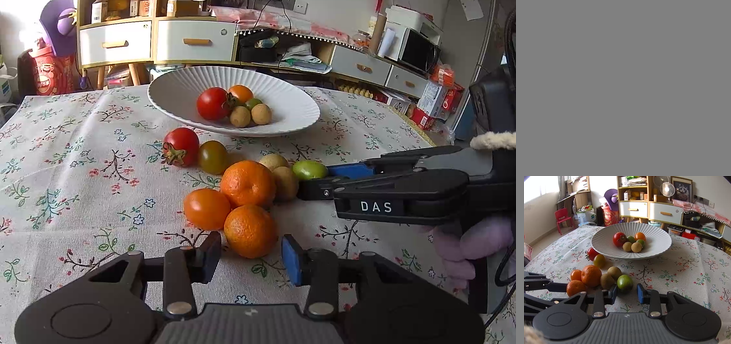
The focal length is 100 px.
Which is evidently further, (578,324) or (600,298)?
(600,298)

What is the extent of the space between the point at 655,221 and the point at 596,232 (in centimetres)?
83.7

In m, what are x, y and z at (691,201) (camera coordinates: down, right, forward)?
(-0.759, 0.788, 0.773)

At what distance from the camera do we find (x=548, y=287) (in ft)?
0.396

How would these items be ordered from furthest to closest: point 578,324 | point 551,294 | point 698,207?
point 698,207 > point 551,294 > point 578,324

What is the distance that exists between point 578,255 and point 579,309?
0.239m

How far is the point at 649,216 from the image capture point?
0.964 metres

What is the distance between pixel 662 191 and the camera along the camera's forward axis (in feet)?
2.654

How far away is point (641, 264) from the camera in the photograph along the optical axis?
205mm

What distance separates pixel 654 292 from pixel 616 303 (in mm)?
72

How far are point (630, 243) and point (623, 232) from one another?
0.295ft

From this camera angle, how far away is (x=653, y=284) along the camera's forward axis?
16.6 centimetres

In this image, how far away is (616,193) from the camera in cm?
104.2

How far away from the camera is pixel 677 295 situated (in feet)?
0.264

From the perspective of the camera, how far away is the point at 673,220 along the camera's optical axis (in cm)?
86.2

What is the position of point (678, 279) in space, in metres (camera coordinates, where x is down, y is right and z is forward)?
(0.030, 0.100, 0.166)

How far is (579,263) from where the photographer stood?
229 mm

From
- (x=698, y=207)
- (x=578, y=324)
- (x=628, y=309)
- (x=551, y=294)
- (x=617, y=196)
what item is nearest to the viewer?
(x=578, y=324)

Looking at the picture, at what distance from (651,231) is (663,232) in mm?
42

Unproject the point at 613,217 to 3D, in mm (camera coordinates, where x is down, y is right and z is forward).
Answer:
(-661, -186, 1251)

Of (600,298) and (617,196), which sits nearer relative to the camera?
(600,298)

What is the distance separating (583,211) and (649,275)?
1.566m

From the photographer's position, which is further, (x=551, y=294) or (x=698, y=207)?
(x=698, y=207)
